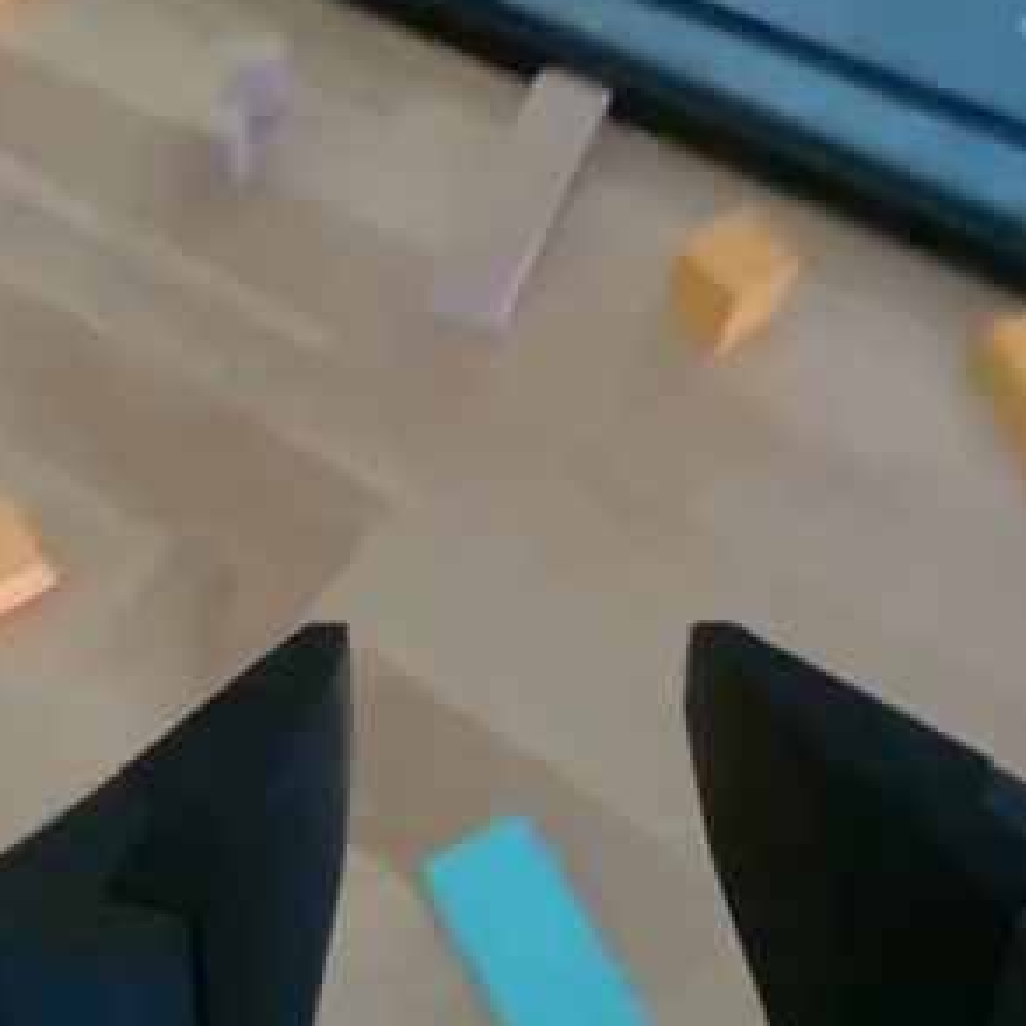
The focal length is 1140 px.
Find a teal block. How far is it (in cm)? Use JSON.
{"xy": [534, 940], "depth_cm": 27.8}
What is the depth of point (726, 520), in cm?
35.9
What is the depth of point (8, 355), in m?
0.385
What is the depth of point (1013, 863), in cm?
6.3
